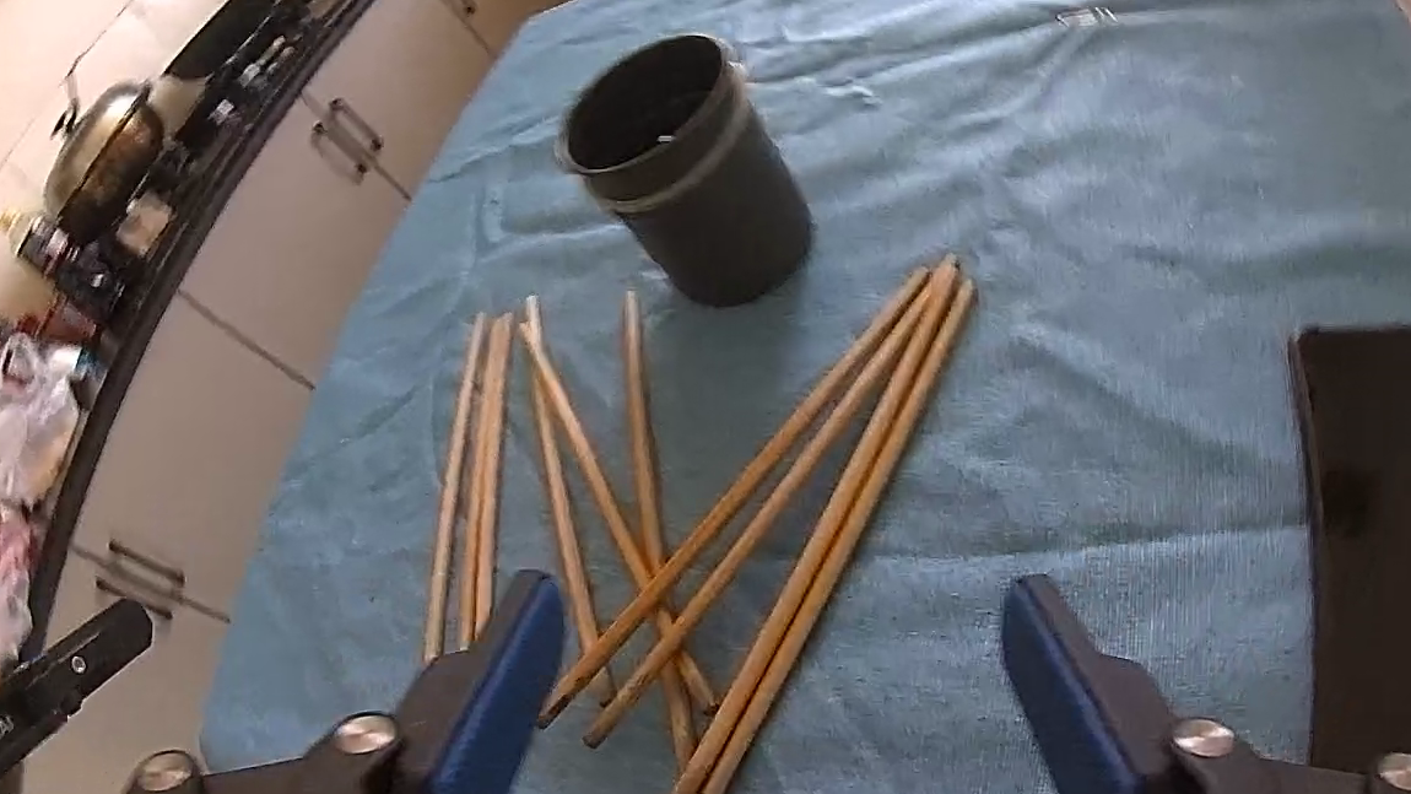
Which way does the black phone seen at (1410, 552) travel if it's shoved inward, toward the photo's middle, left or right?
Left
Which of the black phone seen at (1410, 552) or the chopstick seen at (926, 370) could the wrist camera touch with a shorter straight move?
The black phone
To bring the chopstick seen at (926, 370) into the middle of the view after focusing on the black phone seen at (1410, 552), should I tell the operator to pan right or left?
Left
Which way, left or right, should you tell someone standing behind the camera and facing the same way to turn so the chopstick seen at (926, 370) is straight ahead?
Right
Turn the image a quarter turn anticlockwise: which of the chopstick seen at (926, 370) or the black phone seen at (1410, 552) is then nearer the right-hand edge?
The black phone
